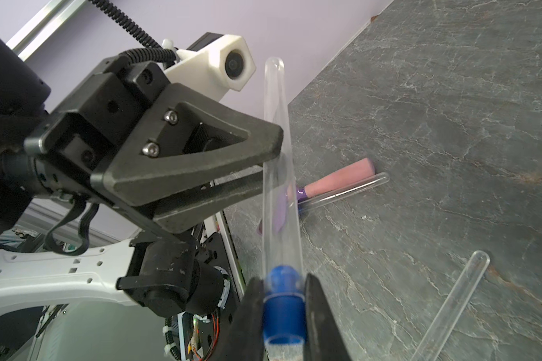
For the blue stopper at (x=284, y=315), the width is 0.012 m.
